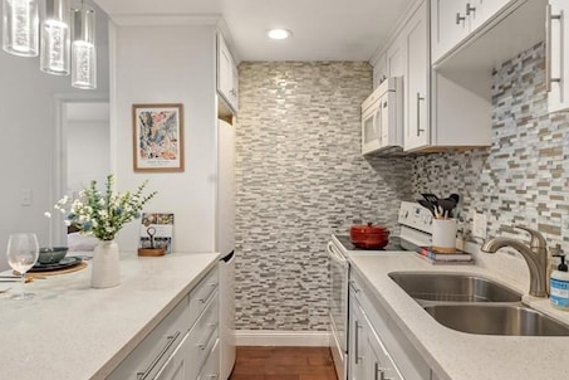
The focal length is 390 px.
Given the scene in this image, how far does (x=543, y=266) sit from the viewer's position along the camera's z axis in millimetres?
1404

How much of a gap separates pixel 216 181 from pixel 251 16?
1.04 m

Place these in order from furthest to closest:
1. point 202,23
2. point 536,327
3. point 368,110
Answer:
point 368,110 > point 202,23 > point 536,327

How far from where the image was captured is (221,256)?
2.52 meters

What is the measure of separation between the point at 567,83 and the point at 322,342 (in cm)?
277

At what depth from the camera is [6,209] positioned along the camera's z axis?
3131 mm

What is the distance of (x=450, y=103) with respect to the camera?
193 centimetres

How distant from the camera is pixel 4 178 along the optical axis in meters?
3.13

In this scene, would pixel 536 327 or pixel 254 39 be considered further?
pixel 254 39

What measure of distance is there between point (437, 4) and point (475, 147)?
2.46 feet

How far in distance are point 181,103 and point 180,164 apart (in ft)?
1.24

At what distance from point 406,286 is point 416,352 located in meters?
0.70

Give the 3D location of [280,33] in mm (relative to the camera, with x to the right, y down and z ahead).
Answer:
(-25, -1054, 2601)

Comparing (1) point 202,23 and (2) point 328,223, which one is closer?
(1) point 202,23

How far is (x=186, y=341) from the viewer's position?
169 centimetres

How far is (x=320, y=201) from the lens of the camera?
322 centimetres

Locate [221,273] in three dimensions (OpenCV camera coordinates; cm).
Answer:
(-40, 53, 248)

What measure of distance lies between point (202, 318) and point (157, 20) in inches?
70.2

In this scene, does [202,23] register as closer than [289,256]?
Yes

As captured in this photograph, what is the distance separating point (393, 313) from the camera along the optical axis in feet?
4.23

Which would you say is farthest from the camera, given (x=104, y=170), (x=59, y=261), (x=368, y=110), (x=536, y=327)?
(x=104, y=170)

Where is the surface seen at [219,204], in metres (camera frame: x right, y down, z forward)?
(-0.42, 0.09, 2.48)

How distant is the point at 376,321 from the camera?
5.58 feet
